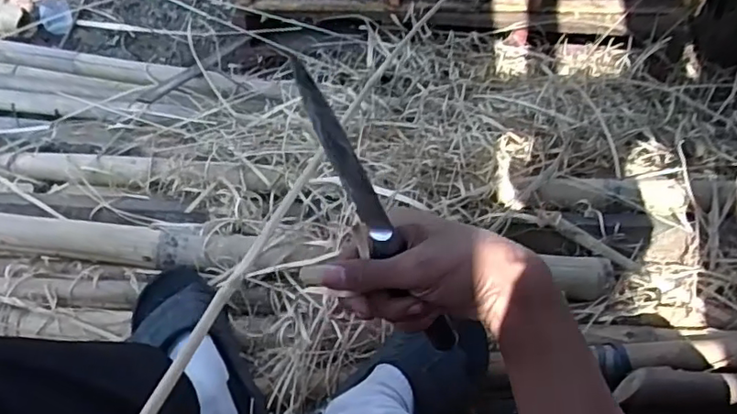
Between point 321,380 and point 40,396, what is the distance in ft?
1.110

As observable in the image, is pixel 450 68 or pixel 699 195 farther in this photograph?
pixel 450 68

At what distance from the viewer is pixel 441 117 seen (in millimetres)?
1003

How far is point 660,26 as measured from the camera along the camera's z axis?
1.160 meters

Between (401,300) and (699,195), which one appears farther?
(699,195)

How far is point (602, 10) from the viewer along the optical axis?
1.196 meters

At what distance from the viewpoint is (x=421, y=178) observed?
0.854 m

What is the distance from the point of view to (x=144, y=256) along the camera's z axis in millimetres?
806

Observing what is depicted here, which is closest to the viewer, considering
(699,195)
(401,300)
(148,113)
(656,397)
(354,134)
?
(401,300)

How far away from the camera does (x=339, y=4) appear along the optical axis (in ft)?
4.129

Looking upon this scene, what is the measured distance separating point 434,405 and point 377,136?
1.494 feet

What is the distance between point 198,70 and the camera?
1098 millimetres

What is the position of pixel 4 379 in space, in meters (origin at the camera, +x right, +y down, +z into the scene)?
(-0.257, 0.122, 0.419)

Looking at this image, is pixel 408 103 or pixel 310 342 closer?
pixel 310 342

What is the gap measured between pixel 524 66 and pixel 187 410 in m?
0.947

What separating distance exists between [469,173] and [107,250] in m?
0.522

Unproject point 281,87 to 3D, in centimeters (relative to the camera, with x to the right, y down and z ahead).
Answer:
(-16.0, -22.1, 109.4)

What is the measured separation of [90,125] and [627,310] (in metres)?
0.972

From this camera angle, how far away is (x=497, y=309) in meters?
0.363

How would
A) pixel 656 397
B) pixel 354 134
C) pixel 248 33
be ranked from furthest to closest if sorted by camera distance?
1. pixel 248 33
2. pixel 354 134
3. pixel 656 397

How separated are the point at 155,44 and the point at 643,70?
116.5cm

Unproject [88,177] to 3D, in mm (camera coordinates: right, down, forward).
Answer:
(-469, -50, 994)

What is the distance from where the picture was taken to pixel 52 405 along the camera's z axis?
45.1 cm
